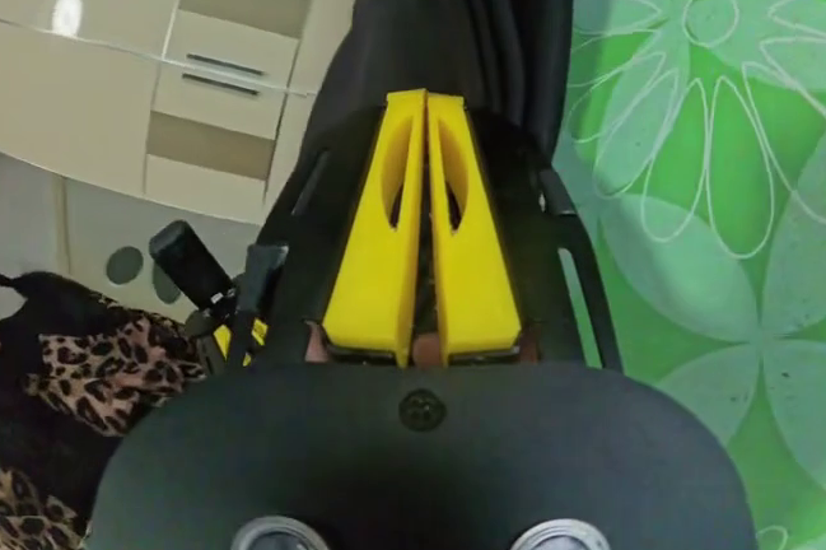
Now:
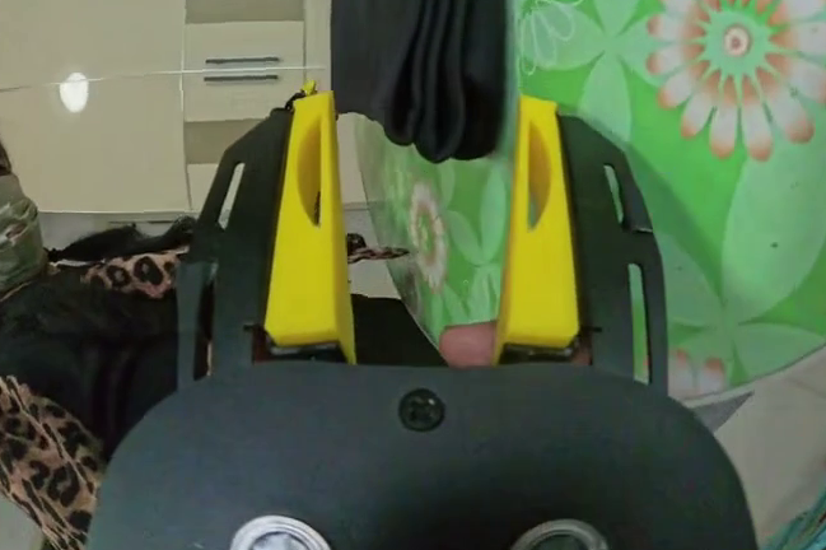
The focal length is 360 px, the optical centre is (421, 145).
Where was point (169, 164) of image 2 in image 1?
[130, 150]
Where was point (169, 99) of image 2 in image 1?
[143, 84]
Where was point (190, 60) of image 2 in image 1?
[173, 49]
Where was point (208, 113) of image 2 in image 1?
[179, 109]
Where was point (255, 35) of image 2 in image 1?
[246, 41]
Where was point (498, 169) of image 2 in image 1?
hidden
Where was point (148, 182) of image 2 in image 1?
[106, 158]
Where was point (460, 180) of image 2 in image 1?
hidden
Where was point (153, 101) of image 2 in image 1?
[127, 79]
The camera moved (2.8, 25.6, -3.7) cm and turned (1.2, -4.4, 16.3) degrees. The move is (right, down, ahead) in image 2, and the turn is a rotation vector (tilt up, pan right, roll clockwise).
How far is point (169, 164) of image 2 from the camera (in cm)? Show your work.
Same point in image 1: (130, 150)
Lens distortion: too large to triangulate
Estimated depth: about 124.0 cm
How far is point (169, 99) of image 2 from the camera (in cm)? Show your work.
Same point in image 1: (143, 84)
Lens distortion: too large to triangulate
Estimated depth: about 121.3 cm
